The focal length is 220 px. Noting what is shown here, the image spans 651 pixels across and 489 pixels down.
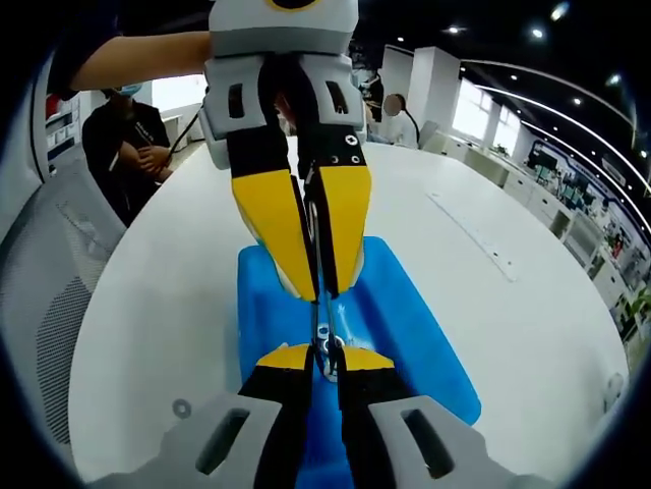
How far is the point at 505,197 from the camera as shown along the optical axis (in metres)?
0.60

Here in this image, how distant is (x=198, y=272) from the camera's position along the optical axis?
19.8 cm

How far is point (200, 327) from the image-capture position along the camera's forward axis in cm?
15.4

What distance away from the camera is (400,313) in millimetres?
156

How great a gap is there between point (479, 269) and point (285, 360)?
29.3 cm

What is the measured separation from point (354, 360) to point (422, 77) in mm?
4593

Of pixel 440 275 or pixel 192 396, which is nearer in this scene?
pixel 192 396

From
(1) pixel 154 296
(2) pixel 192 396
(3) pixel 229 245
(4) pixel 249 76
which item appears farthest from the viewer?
(3) pixel 229 245

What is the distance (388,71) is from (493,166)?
2.87 m

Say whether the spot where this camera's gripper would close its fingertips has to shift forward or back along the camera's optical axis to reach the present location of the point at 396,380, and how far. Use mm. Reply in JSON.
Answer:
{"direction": "back", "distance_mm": 56}

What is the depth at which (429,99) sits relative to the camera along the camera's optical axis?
2.92m

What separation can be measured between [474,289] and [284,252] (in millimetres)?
256

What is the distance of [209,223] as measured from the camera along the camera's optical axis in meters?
0.27

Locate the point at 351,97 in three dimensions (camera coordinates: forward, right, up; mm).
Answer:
(87, 12, 75)

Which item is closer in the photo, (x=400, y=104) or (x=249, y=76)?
(x=249, y=76)

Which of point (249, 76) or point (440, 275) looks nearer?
point (249, 76)

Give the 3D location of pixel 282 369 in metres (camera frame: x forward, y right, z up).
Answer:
(0.077, -0.018, -0.049)

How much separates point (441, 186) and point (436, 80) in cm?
404.3

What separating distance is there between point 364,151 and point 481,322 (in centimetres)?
60.6

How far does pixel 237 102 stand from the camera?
2.84 inches

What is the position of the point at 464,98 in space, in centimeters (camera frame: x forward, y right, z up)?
(315.1, 304.1, 335.5)

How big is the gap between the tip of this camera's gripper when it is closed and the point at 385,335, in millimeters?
61

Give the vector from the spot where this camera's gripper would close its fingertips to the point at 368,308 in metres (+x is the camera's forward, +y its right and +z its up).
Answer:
(0.063, 0.034, 0.009)

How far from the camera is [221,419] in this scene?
0.133 ft

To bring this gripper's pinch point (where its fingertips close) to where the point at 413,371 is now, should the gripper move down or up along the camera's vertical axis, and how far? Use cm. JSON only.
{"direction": "down", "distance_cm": 3.0}

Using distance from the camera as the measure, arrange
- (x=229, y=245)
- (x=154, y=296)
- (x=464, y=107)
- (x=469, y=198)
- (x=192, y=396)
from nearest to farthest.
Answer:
(x=192, y=396) → (x=154, y=296) → (x=229, y=245) → (x=469, y=198) → (x=464, y=107)

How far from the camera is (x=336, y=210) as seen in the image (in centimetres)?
7.6
